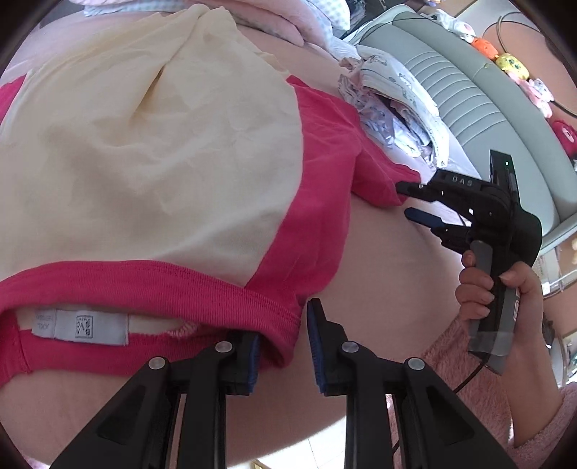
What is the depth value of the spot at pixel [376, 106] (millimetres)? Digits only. 284
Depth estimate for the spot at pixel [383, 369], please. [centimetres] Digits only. 6.3
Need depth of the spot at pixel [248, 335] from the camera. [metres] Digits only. 0.084
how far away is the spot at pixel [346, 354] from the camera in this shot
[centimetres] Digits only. 6.9
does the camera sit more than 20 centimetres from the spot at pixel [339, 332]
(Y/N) N
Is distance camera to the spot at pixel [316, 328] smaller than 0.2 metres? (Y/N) Y
